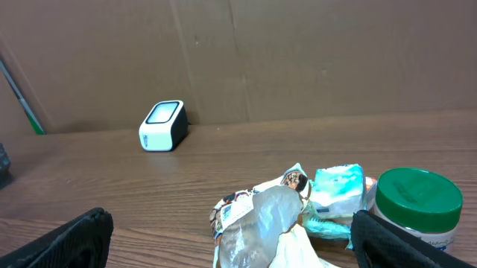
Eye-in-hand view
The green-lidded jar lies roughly 20.5 cm from the fingertips.
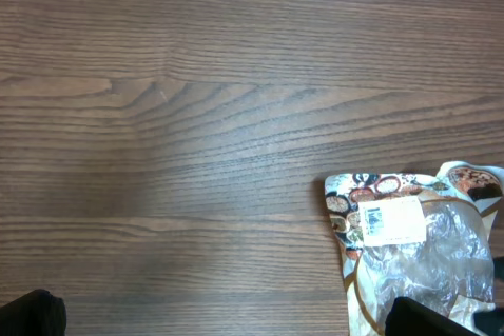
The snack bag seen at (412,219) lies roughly 24.8 cm from the fingertips.
